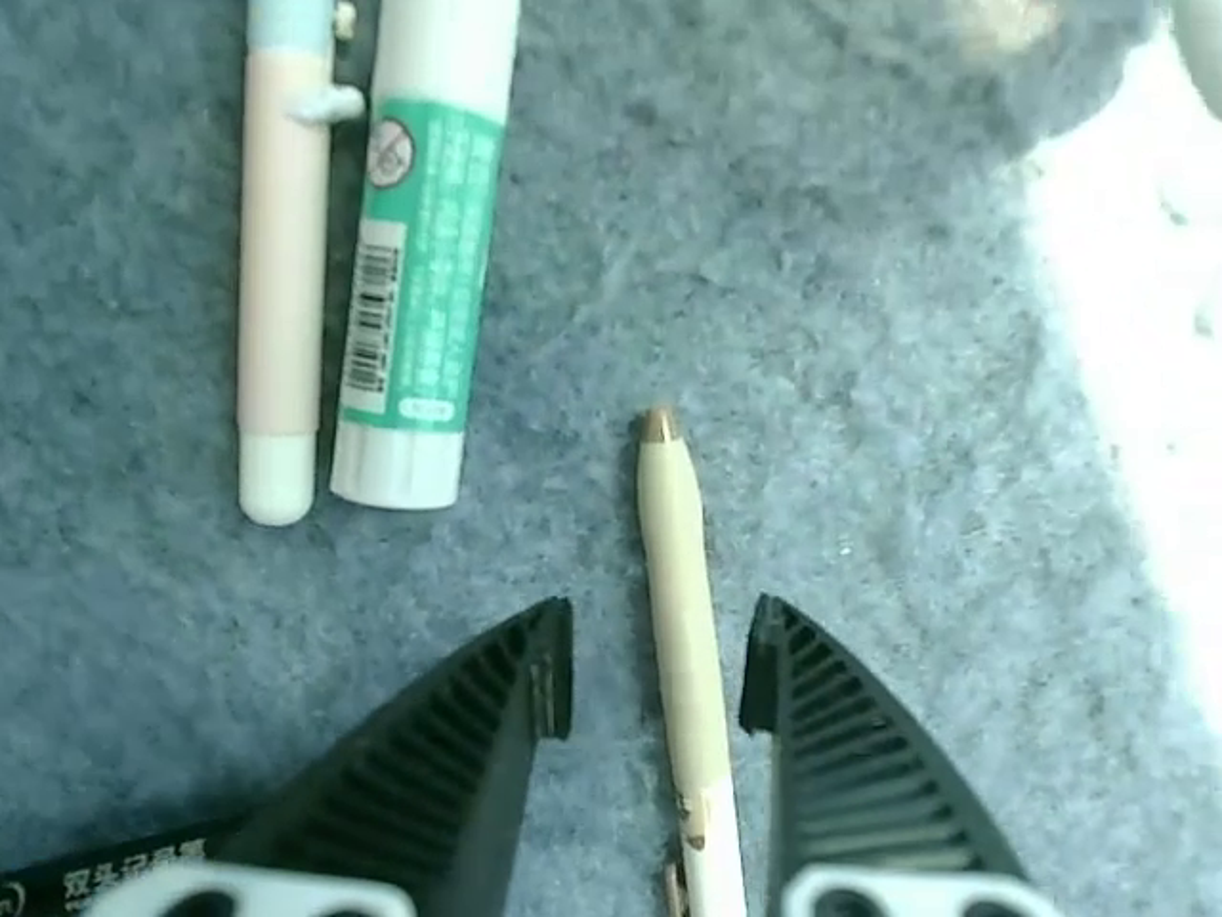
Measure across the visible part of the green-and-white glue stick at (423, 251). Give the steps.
Actual span ≈ 1.9 cm
Edge pixels: (358, 244), (487, 258)
Apparent span = √((487 - 358)² + (258 - 244)²) = 130 px
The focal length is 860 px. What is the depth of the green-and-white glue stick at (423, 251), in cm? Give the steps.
Depth = focal length · actual span / apparent span = 860 · 1.9 / 130 = 12.6 cm
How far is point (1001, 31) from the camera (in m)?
0.147
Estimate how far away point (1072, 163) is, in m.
0.152
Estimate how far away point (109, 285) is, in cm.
13.6
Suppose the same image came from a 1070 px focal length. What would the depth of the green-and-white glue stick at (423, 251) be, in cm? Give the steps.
Depth = focal length · actual span / apparent span = 1070 · 1.9 / 130 = 15.6 cm
